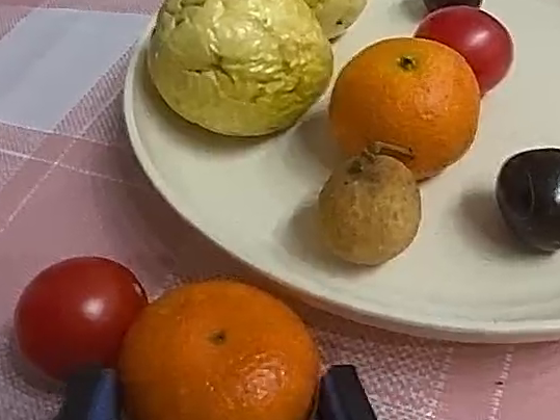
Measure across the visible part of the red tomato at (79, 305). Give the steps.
Physical span ≈ 3.2 cm
Opposite edges: (42, 377), (105, 257)
Span in pixels = √((105 − 42)² + (377 − 257)²) = 136 px
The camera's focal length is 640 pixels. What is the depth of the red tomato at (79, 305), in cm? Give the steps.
Distance = focal length × physical span ÷ span in pixels = 640 × 3.2 ÷ 136 = 15.1 cm
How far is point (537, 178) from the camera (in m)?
0.139
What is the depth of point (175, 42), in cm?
16.9
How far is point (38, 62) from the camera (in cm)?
26.1
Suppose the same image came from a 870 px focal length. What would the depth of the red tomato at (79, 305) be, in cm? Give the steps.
Distance = focal length × physical span ÷ span in pixels = 870 × 3.2 ÷ 136 = 20.5 cm
